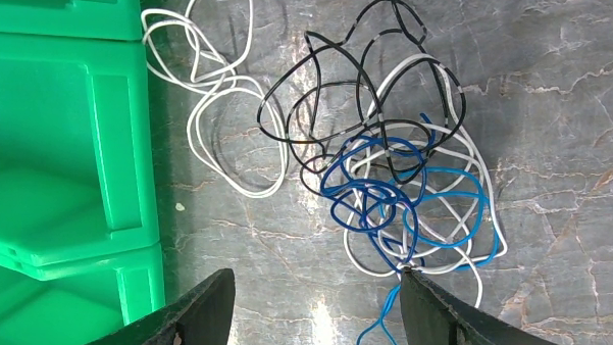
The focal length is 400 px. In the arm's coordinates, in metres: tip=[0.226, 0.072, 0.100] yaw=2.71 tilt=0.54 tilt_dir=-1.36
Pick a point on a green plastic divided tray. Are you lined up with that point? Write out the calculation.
Green plastic divided tray: pixel (84, 300)
Where the gripper would land: (366, 200)
Gap right in the image ≈ -0.254 m
Gap up in the image ≈ -0.130 m
Image right, in the arm's axes = (cos(yaw), sin(yaw)) = (cos(2.71), sin(2.71)) = (-0.908, 0.418)
Image up, in the arm's axes = (-sin(yaw), cos(yaw)) = (-0.418, -0.908)
Move = gap right × image right + gap up × image up = -0.254 × (-0.908, 0.418) + (-0.130) × (-0.418, -0.908) = (0.285, 0.012) m
New position = tip + move = (0.226, 0.072) + (0.285, 0.012) = (0.511, 0.084) m
Length of the move = √(0.285² + 0.012²) = 0.285 m
Lined up (within 0.02 m)? 0.285 ≥ 0.02, so no
